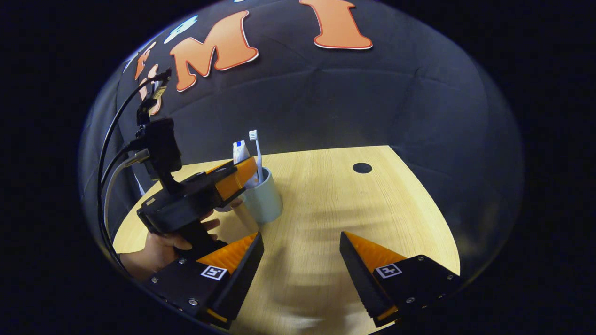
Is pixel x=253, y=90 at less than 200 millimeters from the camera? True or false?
False
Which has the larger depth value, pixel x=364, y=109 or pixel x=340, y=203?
Pixel x=364, y=109
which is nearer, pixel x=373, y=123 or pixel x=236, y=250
Pixel x=236, y=250
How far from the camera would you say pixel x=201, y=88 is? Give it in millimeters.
379 millimeters
